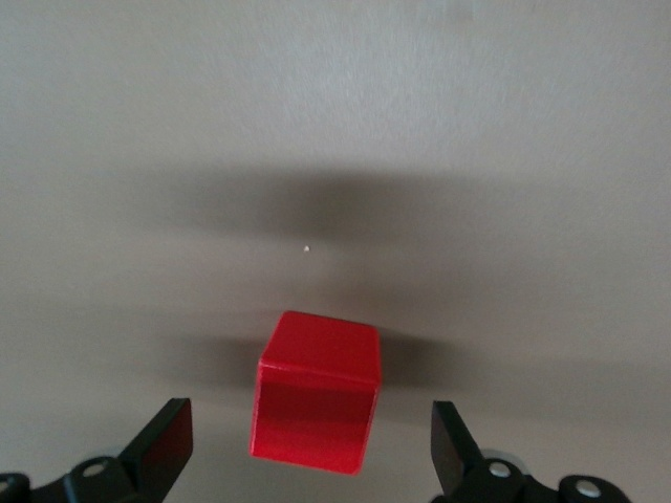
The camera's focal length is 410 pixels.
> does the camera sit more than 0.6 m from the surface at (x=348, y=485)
no
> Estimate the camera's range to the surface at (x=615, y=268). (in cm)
19.2 cm or so.
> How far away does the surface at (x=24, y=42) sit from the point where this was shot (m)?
Estimated at 0.175 m.
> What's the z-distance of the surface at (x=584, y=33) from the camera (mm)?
164 mm, roughly.
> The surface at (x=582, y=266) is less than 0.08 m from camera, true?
no
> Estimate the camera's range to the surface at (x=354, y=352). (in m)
Depth: 0.180 m.
